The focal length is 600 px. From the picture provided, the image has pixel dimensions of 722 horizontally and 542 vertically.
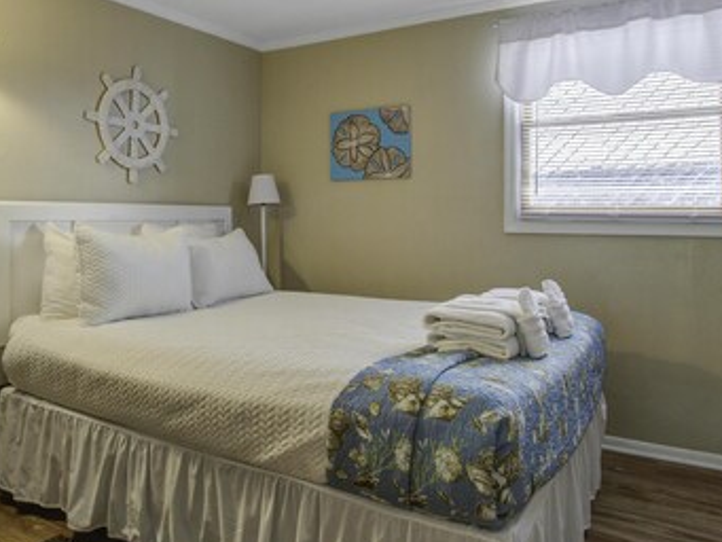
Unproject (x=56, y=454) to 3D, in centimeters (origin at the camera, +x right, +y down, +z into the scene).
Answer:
(-127, 75, 245)

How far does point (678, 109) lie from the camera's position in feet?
10.3

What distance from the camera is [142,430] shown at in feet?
7.28

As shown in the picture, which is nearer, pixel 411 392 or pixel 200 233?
pixel 411 392

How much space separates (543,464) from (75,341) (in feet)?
5.88

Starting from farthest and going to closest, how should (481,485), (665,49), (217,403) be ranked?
(665,49), (217,403), (481,485)

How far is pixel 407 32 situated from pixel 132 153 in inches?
73.6

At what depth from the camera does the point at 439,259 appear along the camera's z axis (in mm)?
3760

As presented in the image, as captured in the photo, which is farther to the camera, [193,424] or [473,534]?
[193,424]

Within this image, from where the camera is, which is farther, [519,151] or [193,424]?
[519,151]

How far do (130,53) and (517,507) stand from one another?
9.71 feet

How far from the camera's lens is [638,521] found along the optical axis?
8.81ft

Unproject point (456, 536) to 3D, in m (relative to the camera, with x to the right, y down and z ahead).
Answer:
(0.23, 0.68, 1.66)

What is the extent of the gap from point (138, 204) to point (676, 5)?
3003 mm

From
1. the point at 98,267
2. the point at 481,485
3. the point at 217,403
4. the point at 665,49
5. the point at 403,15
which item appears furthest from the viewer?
the point at 403,15

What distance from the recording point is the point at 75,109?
2934 millimetres

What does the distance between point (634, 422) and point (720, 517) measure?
666 millimetres

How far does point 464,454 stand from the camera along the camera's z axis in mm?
1628

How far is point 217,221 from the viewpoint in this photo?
3882mm

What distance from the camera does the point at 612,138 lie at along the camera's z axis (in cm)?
328

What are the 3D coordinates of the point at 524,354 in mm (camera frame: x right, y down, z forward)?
(536, 270, 2130)

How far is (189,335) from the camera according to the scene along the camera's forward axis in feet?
7.83

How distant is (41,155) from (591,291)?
2.95 metres
